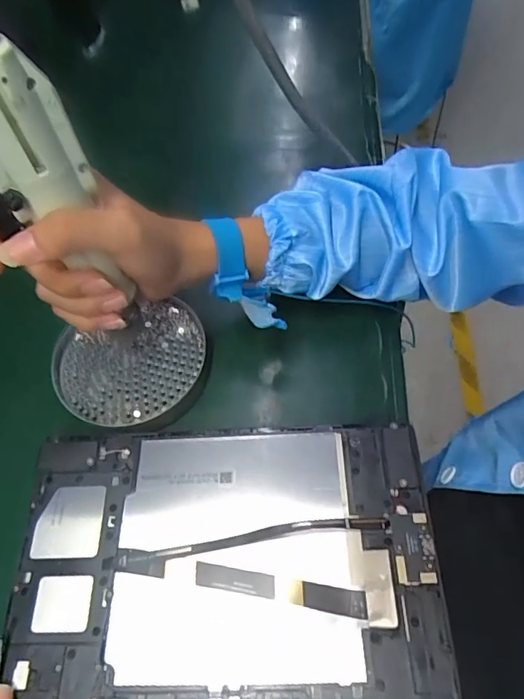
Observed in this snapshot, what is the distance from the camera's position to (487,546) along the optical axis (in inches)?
15.41

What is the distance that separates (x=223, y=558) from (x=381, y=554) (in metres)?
0.09

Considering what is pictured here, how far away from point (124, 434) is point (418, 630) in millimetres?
207

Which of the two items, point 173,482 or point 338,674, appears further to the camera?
point 173,482

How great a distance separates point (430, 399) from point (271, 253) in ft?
2.68

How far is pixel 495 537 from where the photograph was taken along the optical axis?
0.39 meters

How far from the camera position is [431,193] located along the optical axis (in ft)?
1.18

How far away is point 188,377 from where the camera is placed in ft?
1.16

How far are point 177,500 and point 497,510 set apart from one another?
0.888ft

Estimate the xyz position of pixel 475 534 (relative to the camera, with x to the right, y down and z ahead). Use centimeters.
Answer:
(17.9, 15.5, 40.3)

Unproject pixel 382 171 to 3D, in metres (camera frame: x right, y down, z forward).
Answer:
(0.082, -0.122, 0.327)

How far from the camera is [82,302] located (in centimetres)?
27.1

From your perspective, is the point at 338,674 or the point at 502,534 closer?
the point at 338,674

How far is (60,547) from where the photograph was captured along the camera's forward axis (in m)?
0.29

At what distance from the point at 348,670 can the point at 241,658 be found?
0.06m

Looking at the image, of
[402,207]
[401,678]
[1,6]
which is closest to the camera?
[401,678]

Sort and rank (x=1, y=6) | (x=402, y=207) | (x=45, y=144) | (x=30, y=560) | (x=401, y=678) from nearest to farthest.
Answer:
(x=45, y=144)
(x=401, y=678)
(x=30, y=560)
(x=402, y=207)
(x=1, y=6)

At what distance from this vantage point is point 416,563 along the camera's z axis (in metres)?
0.27

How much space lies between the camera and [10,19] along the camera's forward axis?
83.9cm

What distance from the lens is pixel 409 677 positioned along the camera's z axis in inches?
9.46

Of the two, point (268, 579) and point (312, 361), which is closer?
point (268, 579)

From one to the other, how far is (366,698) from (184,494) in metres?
0.14

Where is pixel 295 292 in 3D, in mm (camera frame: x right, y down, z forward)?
(25, -42, 351)
